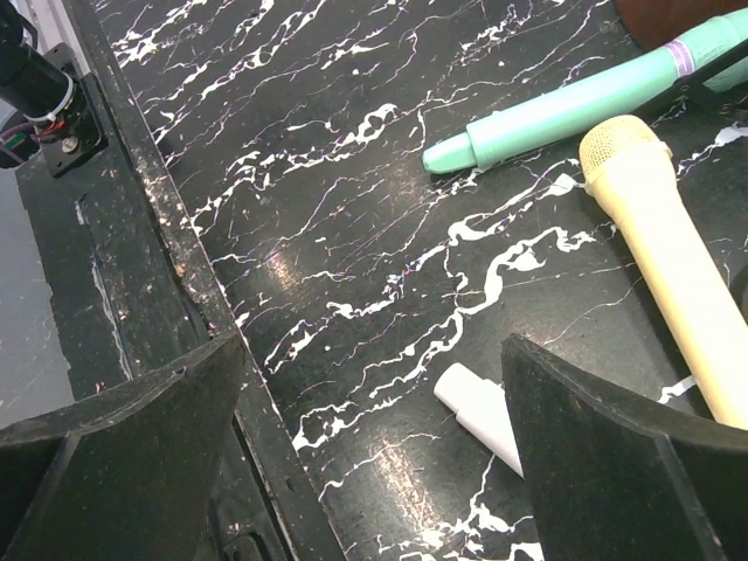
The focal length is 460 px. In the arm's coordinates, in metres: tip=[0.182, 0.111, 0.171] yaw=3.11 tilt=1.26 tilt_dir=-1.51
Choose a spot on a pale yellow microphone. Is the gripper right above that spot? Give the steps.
Pale yellow microphone: pixel (629, 174)
Going straight down, the gripper lands at: (441, 405)
Error right in the picture ~ 0.121 m
Error up in the picture ~ 0.119 m
Picture right, in the arm's axes = (cos(yaw), sin(yaw)) = (cos(3.11), sin(3.11)) = (-1.000, 0.032)
Picture up, in the arm's axes = (-sin(yaw), cos(yaw)) = (-0.032, -1.000)
Move = error right * picture right + error up * picture up = 0.121 * (-1.000, 0.032) + 0.119 * (-0.032, -1.000) = (-0.125, -0.115) m
New position = tip + move = (0.182, 0.111) + (-0.125, -0.115) = (0.057, -0.004) m
Distance to move = sqrt((-0.125)**2 + (-0.115)**2) = 0.170 m
Lined up (within 0.02 m)? 0.170 >= 0.02, so no
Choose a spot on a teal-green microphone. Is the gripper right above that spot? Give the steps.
Teal-green microphone: pixel (562, 113)
Going straight down, the gripper lands at: (441, 405)
Error right in the picture ~ 0.095 m
Error up in the picture ~ 0.180 m
Picture right, in the arm's axes = (cos(yaw), sin(yaw)) = (cos(3.11), sin(3.11)) = (-1.000, 0.032)
Picture up, in the arm's axes = (-sin(yaw), cos(yaw)) = (-0.032, -1.000)
Move = error right * picture right + error up * picture up = 0.095 * (-1.000, 0.032) + 0.180 * (-0.032, -1.000) = (-0.101, -0.177) m
New position = tip + move = (0.182, 0.111) + (-0.101, -0.177) = (0.081, -0.066) m
Distance to move = sqrt((-0.101)**2 + (-0.177)**2) = 0.204 m
Lined up (within 0.02 m)? 0.204 >= 0.02, so no
